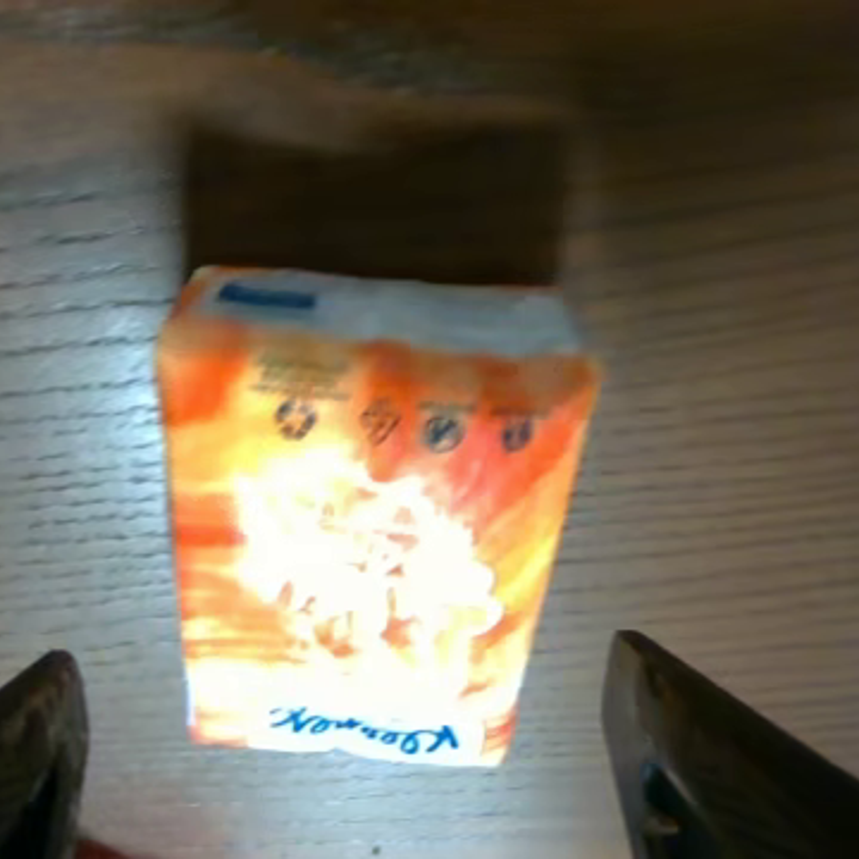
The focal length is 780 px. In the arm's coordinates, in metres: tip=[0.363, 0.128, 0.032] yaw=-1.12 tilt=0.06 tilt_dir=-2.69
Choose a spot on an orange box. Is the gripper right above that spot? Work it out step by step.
Orange box: pixel (378, 402)
Spot straight below the gripper: (326, 660)
Offset right in the picture ≈ 0.005 m
Offset up in the picture ≈ 0.038 m
Picture right, in the arm's axes = (cos(yaw), sin(yaw)) = (cos(-1.12), sin(-1.12)) = (0.436, -0.900)
Picture up, in the arm's axes = (-sin(yaw), cos(yaw)) = (0.900, 0.436)
Move = offset right × picture right + offset up × picture up = 0.005 × (0.436, -0.900) + 0.038 × (0.900, 0.436) = (0.036, 0.012) m
New position = tip + move = (0.363, 0.128) + (0.036, 0.012) = (0.399, 0.140) m
Length of the move = √(0.036² + 0.012²) = 0.038 m
Lined up (within 0.02 m)? 0.038 ≥ 0.02, so no
